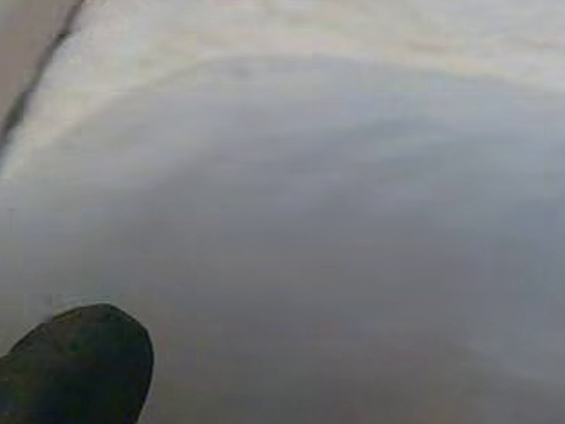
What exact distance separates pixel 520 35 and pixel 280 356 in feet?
2.17

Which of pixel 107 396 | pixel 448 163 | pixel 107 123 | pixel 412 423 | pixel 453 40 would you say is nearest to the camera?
pixel 107 396

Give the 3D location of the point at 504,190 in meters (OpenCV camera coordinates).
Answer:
(0.065, -0.006, 0.214)

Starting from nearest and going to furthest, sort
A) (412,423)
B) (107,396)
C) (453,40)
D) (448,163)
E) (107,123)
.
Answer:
(107,396) → (412,423) → (448,163) → (107,123) → (453,40)

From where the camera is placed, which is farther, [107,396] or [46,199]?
[46,199]

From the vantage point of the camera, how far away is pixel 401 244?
0.20 meters

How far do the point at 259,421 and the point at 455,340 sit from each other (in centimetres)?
5.7

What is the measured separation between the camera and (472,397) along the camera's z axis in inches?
6.75

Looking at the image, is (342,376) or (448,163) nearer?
(342,376)

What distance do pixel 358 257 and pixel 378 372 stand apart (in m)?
0.04

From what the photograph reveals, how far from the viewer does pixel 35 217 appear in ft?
0.83

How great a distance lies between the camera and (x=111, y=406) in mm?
87

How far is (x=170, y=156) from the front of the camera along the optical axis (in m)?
0.26

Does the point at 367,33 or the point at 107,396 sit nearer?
the point at 107,396

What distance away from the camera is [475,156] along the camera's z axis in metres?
0.23

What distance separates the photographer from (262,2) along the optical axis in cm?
90.7

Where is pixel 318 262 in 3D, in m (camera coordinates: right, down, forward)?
(0.010, 0.015, 0.208)

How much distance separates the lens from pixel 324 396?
18.7 cm

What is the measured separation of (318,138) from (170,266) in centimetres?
6.7

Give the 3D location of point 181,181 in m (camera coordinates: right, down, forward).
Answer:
(-0.033, -0.010, 0.246)

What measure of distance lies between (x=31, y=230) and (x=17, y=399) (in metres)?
0.19

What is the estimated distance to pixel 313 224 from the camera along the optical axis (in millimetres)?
218

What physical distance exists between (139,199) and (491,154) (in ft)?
0.37
